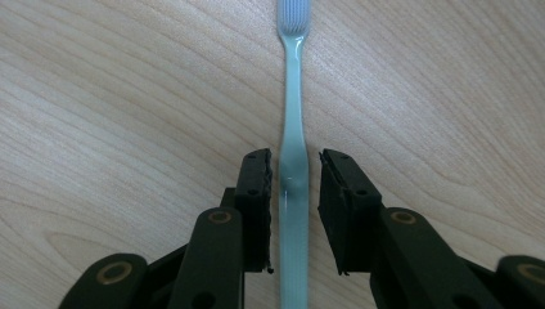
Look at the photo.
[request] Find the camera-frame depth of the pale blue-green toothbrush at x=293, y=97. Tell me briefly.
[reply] Its depth is about 11.2 centimetres.
